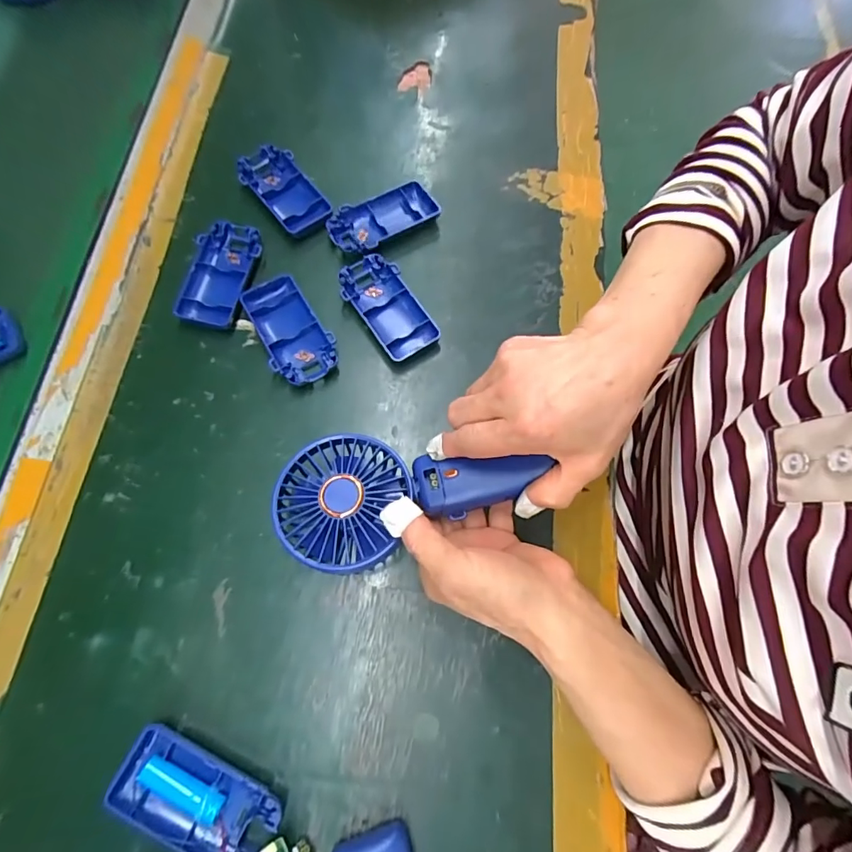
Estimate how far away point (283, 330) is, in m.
0.36
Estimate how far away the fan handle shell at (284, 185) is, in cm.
40.7
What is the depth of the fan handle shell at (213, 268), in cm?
37.9
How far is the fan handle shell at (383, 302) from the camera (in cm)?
37.9
